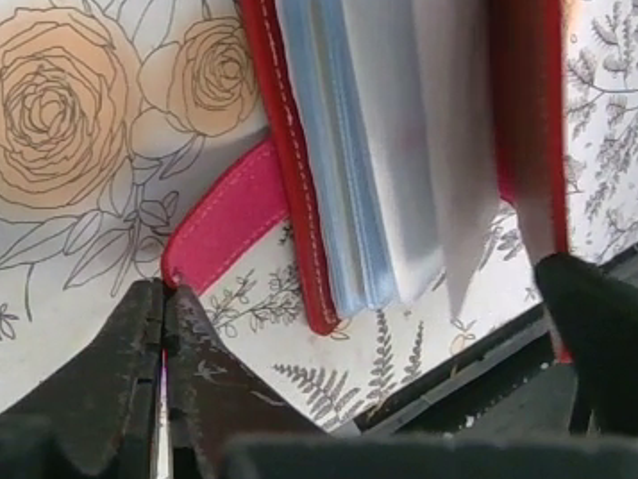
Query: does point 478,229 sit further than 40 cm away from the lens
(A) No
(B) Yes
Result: A
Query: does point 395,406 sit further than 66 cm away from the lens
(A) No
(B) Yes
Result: A
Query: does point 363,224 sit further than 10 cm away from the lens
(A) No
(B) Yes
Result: B
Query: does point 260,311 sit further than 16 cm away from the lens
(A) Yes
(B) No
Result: A
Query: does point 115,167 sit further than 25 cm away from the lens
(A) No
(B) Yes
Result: A
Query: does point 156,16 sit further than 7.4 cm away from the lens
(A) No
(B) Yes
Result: B
